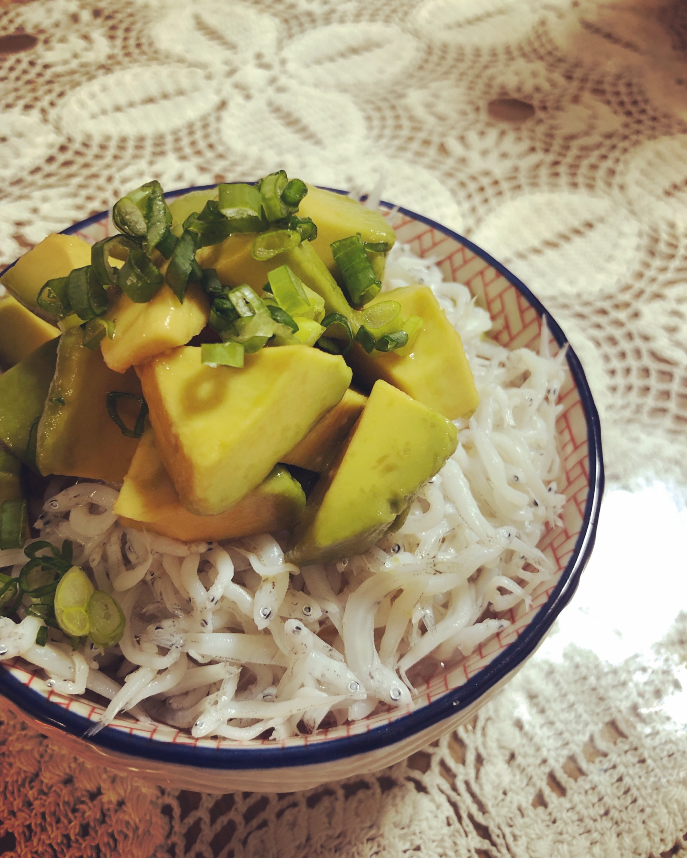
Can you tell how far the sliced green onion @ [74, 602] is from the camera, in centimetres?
14.2 cm
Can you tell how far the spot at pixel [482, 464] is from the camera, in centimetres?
17.1 cm
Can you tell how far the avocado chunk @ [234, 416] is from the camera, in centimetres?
12.6 cm
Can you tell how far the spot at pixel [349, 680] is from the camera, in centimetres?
14.6 cm
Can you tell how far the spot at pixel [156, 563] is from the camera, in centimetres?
15.2 cm
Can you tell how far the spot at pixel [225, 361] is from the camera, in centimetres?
12.6 cm
